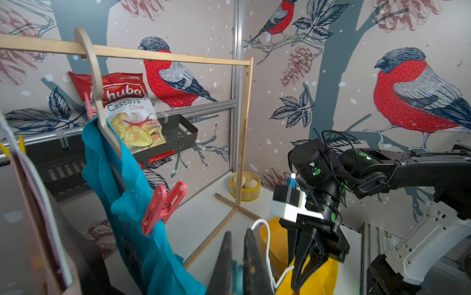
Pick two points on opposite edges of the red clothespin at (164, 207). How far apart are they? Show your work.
True size ≈ 2.1 cm
Opposite edges: (151, 199), (172, 213)
Apparent size = √((172 - 151)² + (213 - 199)²) = 25 px
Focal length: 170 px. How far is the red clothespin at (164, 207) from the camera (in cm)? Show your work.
Distance = focal length · true size / apparent size = 170 · 2.1 / 25 = 14.3 cm
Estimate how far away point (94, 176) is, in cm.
31.8
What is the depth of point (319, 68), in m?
0.68
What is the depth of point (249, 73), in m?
0.53
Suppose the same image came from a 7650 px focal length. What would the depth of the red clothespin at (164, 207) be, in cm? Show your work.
Distance = focal length · true size / apparent size = 7650 · 2.1 / 25 = 642.6 cm
